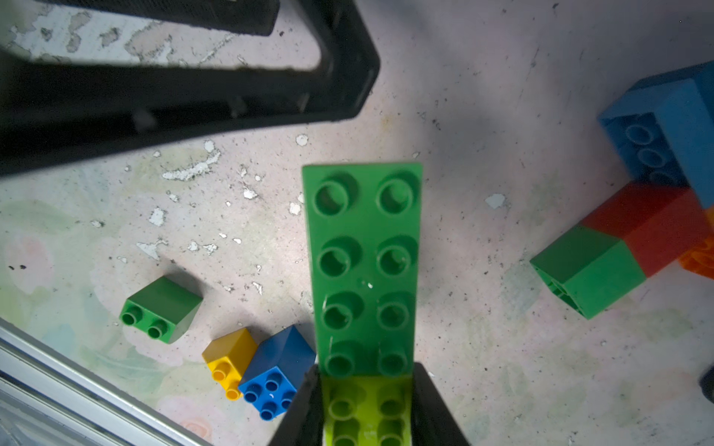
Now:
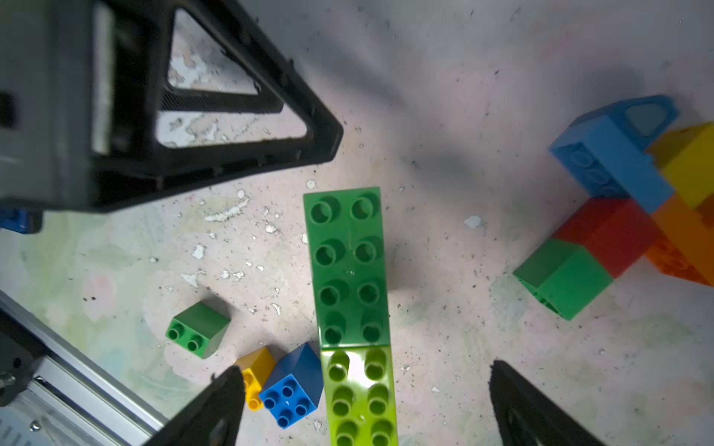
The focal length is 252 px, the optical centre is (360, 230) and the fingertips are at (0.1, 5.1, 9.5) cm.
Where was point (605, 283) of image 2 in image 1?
[637, 282]
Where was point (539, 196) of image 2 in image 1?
[575, 175]
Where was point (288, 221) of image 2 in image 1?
[272, 185]
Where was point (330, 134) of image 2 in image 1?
[359, 69]
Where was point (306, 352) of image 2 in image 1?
[293, 337]
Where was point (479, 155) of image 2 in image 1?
[515, 118]
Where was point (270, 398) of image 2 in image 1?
[251, 391]
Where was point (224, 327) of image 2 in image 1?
[195, 307]
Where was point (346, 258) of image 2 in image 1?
[363, 264]
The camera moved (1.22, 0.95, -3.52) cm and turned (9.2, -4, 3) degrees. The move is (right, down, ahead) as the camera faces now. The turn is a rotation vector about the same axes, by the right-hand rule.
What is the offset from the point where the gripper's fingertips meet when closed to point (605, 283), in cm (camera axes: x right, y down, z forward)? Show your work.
In image 1: (637, 282)
Lens distortion: small
Corrected for the turn = (637, 282) rotated by (-9.2, 4, -3) degrees = (698, 315)
Shift in x = 698 - 605 = 93 px
Pixels from centre = 698 - 360 = 338 px
Depth = (focal length * move right - pixels from centre * move ahead) / shift = (252 * 1.22 - 338 * (-3.52)) / 93 = (307.44 - (-1189.76)) / 93 = 1497.2 / 93 = 16.1 cm
Right of the camera ~ 15.7 cm
Down from the camera ~ 3.1 cm
Offset = (right, down, depth) - fingertips = (15.7, 3.1, 16.1) - (0.1, 5.1, 9.5) = (15.6, -2.0, 6.6) cm
If I closed now, would that point be between the fingertips? no
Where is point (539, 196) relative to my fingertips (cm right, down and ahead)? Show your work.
In image 1: (575, 175)
Lens distortion: small
Corrected for the turn = (575, 175) rotated by (-9.2, 4, -3) degrees = (599, 202)
Shift in x = 599 - 539 = 60 px
Pixels from centre = 599 - 360 = 239 px
Depth = (focal length * move right - pixels from centre * move ahead) / shift = (252 * 1.22 - 239 * (-3.52)) / 60 = (307.44 - (-841.28)) / 60 = 1148.72 / 60 = 19.1 cm
Right of the camera = (x - centre x) * depth / focal length = (539 - 360) * 19.1 / 252 = 13.6 cm
Down from the camera = (y - centre y) * depth / focal length = (196 - 230) * 19.1 / 252 = -2.6 cm
Offset = (right, down, depth) - fingertips = (13.6, -2.6, 19.1) - (0.1, 5.1, 9.5) = (13.5, -7.7, 9.6) cm
If I closed now, would that point be between the fingertips? no
